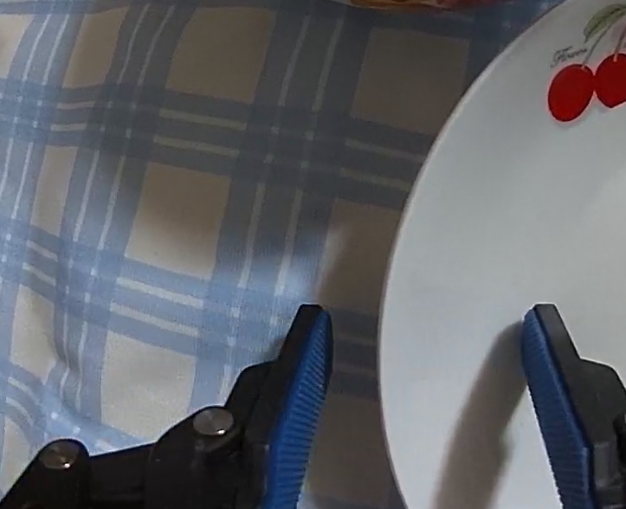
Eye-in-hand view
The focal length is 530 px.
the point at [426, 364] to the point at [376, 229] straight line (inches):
1.7
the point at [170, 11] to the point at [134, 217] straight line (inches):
2.6
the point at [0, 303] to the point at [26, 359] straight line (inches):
0.9
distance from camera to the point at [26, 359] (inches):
6.6
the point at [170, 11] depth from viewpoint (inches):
6.1
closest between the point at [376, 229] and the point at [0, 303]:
point at [376, 229]
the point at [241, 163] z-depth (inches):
5.7
